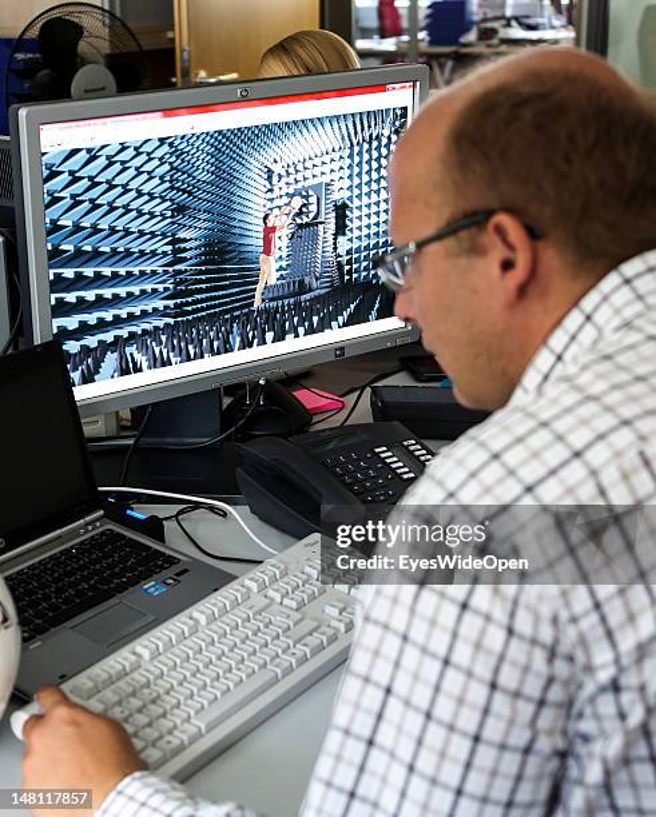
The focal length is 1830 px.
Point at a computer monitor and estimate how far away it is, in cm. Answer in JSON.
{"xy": [211, 230], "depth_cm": 220.2}
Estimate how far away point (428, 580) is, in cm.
145.0
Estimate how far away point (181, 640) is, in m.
1.841
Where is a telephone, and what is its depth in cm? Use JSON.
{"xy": [328, 471], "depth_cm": 214.4}
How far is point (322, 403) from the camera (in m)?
2.520
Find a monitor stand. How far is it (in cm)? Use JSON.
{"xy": [193, 430], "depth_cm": 234.8}
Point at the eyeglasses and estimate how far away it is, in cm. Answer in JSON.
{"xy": [408, 252], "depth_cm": 160.9}
